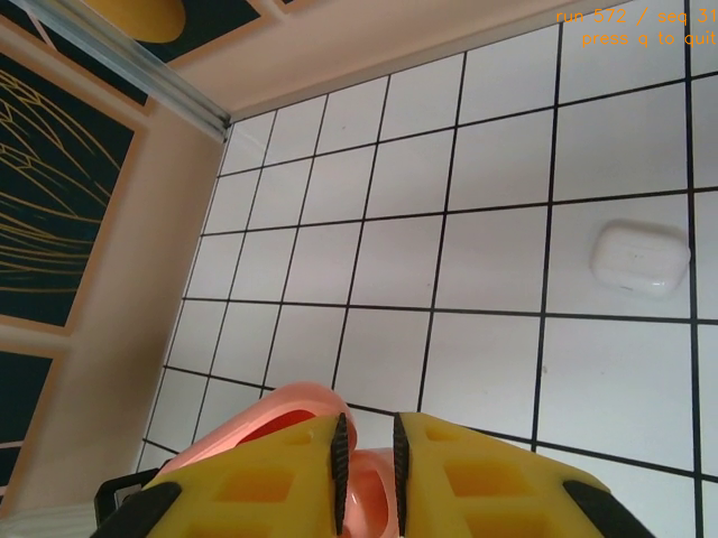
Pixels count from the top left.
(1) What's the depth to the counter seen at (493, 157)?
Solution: Its depth is about 43.4 centimeters.
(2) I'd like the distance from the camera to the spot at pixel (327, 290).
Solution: It's 50.1 centimeters away.
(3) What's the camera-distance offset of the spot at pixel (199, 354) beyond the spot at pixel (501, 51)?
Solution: Approximately 12.5 centimeters.
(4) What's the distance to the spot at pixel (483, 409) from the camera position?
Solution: 36.4 centimeters, roughly.
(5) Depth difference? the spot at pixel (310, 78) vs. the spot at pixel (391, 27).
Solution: About 11.6 centimeters.
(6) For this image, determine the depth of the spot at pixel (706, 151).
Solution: Close to 33.2 centimeters.
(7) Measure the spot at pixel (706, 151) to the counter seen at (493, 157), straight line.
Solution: They're about 16.7 centimeters apart.
